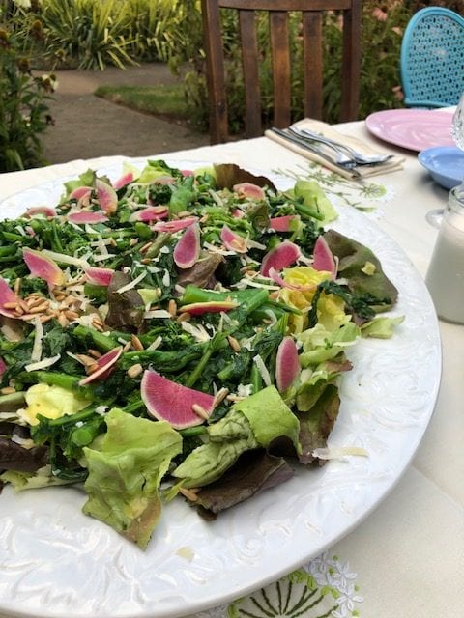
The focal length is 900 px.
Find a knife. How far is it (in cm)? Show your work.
Position in the image: (316, 152)
Endpoints: (271, 127), (360, 174)
Apparent size = sqrt((360 - 271)^2 + (174 - 127)^2) = 101 px
Physical size ≈ 14.3 cm
Distance from the camera = focal length * physical size / apparent size = 900 * 14.3 / 101 = 127.4 cm
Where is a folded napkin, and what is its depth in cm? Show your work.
Position in the image: (344, 140)
Endpoints: (265, 131), (401, 168)
Apparent size = sqrt((401 - 265)^2 + (168 - 131)^2) = 141 px
Physical size ≈ 20.3 cm
Distance from the camera = focal length * physical size / apparent size = 900 * 20.3 / 141 = 129.6 cm
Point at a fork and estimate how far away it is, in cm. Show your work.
Position in the image: (340, 147)
Endpoints: (288, 127), (384, 162)
Apparent size = sqrt((384 - 288)^2 + (162 - 127)^2) = 102 px
Physical size ≈ 14.5 cm
Distance from the camera = focal length * physical size / apparent size = 900 * 14.5 / 102 = 127.9 cm
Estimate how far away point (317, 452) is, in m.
0.803
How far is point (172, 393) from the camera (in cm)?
82.9
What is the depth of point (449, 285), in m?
0.991
